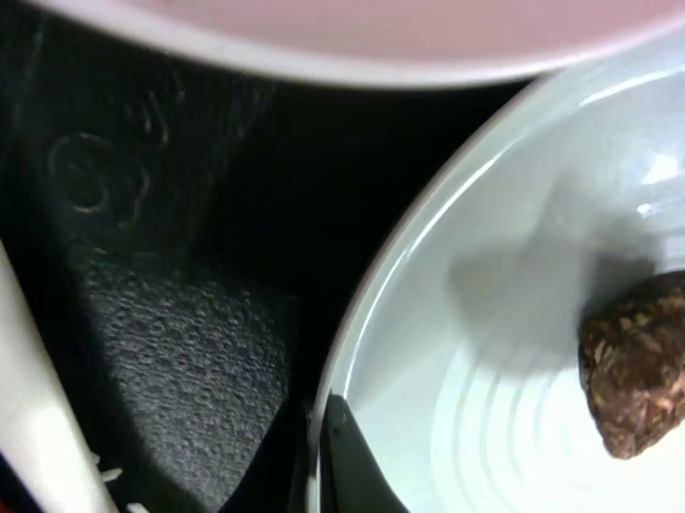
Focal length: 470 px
Between the point at (54, 455) and the point at (505, 284), the lens is nearest to the point at (54, 455).
The point at (206, 158) is at a depth of 8 cm.
From the viewpoint of this photo, the point at (364, 422) is 11 cm away.
